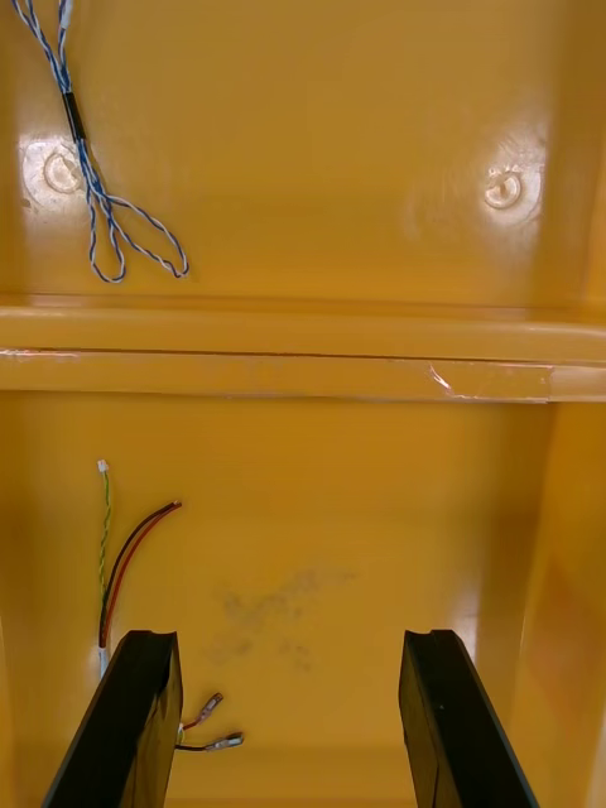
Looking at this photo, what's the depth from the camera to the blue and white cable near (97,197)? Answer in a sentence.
In camera coordinates, the blue and white cable near (97,197) has a depth of 9.1 in.
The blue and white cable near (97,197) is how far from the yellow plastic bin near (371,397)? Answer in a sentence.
The yellow plastic bin near (371,397) and the blue and white cable near (97,197) sit about 6.2 in from each other.
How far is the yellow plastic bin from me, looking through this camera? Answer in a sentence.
Along the camera's viewing axis, the yellow plastic bin is 7.5 in out.
